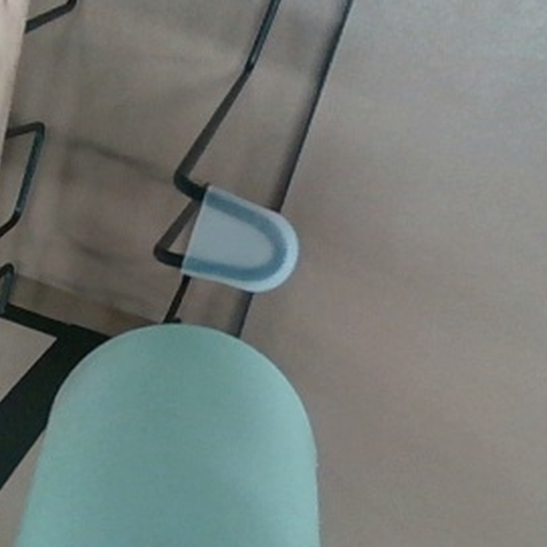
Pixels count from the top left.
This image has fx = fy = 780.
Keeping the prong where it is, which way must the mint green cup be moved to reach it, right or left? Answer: right
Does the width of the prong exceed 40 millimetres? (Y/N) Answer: N
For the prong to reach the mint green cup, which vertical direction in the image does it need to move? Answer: down
